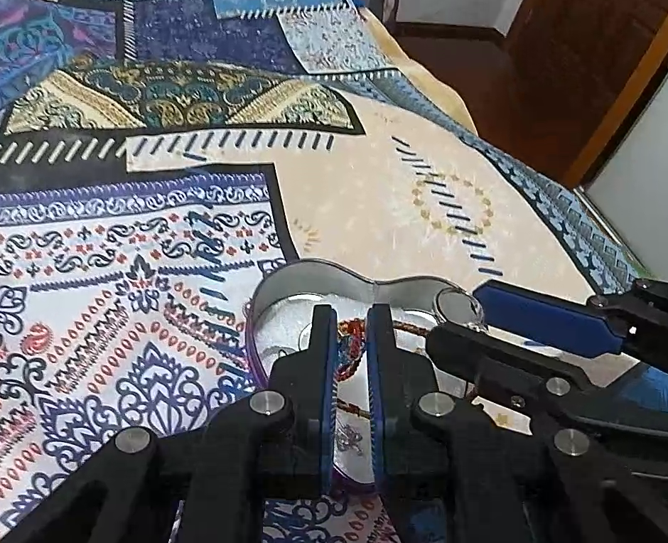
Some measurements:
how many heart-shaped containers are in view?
there's just one.
The spot at [240, 518] is how far from the camera?
From the viewpoint of this photo, the spot at [240, 518] is 5.7 cm away.
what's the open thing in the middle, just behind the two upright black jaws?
a heart-shaped tin or box
Tell me how far it is between the spot at [240, 518] and the tin seen at [311, 276].
Measured point to point, the spot at [240, 518] and the tin seen at [311, 276] are 13.8 cm apart.
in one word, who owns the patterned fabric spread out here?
unknown
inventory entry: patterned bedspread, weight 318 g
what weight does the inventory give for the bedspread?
318 g
Depth to the tin seen at [311, 276], please.
Relative to the camera, the tin seen at [311, 276] sits at a depth of 19.0 cm.
